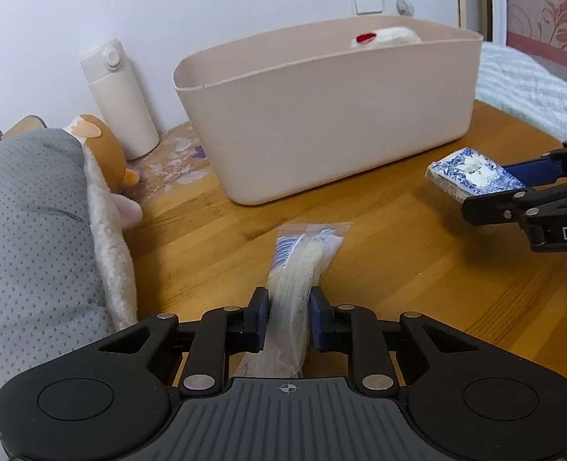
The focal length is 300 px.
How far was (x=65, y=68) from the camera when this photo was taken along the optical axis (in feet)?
1.03

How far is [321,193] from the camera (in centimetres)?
26.4

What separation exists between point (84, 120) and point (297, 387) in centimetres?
35.0

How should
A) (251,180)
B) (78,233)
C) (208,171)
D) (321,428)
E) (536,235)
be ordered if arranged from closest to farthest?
(321,428) → (536,235) → (78,233) → (251,180) → (208,171)

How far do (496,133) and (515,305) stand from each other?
24.2 cm

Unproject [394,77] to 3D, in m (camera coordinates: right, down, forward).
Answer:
(0.083, -0.115, 0.198)

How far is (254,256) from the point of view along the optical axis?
0.23 metres

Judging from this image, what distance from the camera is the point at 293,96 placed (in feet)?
0.63

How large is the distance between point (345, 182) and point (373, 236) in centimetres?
7.0

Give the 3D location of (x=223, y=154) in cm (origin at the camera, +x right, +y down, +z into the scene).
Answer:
(-4.5, -5.6, 21.9)

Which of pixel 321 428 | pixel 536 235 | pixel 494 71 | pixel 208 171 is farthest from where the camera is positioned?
pixel 494 71

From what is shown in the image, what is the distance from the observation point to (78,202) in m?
0.16

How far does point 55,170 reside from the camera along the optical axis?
0.519 feet

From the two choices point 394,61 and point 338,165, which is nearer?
point 394,61

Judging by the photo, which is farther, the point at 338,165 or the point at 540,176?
the point at 338,165

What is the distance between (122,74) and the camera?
12.72 inches

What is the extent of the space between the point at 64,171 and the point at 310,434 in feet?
0.68

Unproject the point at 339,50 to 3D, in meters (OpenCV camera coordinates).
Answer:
(0.075, -0.246, 0.358)

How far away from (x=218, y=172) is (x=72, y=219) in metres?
0.12

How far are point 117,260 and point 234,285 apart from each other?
0.272 feet

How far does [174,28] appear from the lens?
366 mm

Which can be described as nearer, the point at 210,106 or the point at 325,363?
the point at 325,363

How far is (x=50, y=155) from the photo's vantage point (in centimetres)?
16.3
